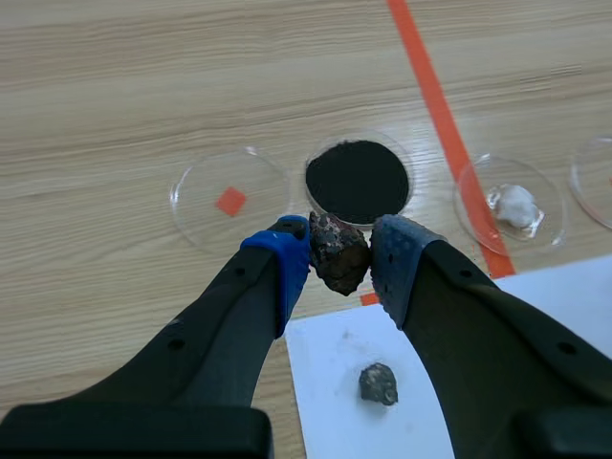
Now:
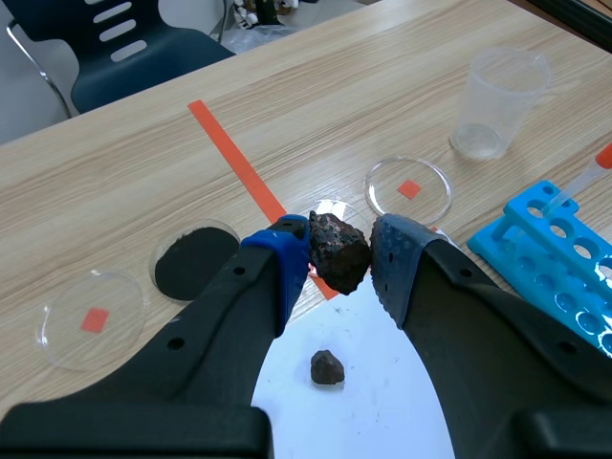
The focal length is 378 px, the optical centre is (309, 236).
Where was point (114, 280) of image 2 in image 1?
[260, 164]
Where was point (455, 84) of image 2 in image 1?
out of view
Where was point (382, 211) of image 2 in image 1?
[585, 200]
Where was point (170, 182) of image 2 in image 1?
[344, 73]
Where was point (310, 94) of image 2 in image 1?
[533, 21]
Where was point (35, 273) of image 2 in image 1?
[179, 126]
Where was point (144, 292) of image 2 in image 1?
[291, 189]
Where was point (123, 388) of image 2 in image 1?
on the gripper
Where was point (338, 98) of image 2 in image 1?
[567, 38]
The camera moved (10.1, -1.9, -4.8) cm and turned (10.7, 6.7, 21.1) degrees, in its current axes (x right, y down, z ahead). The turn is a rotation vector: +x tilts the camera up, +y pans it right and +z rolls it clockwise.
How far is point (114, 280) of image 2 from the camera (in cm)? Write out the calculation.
Match in image 1: (260, 164)
Lens distortion: small
Corrected for the turn = (260, 164) rotated by (-10.7, -6.7, -21.1) degrees = (206, 264)
Parallax in x = 206 − 114 = 92 px
Pixels from centre = 206 − 309 = -103 px
Depth = (focal length × move right − pixels from centre × move ahead) / parallax = (378 × 10.1 − (-103) × (-4.8)) / 92 = (3817.8 − 494.4) / 92 = 3323.4 / 92 = 36.1 cm
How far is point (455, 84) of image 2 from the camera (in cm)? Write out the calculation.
Match in image 1: out of view, so can't triangulate
Depth ≈ 50.1 cm
